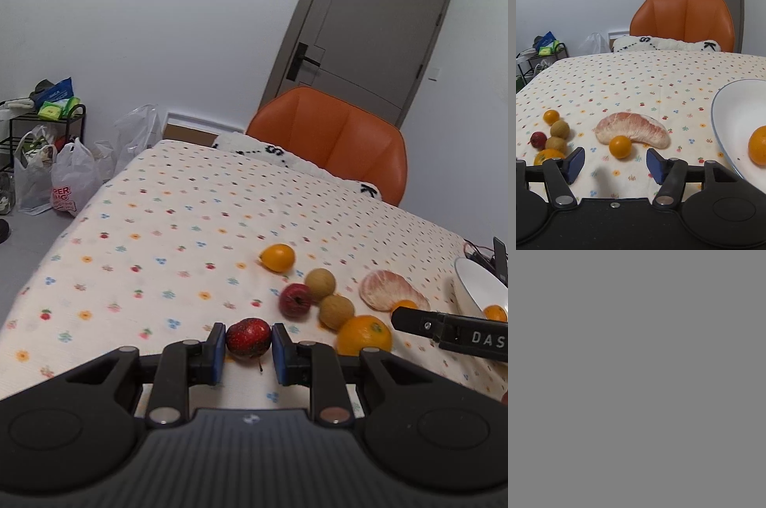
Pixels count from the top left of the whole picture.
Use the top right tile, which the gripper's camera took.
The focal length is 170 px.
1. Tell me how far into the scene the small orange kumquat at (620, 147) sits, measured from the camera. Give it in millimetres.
It's 175 millimetres away.
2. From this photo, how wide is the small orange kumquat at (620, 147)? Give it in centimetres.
My estimate is 2.5 centimetres.
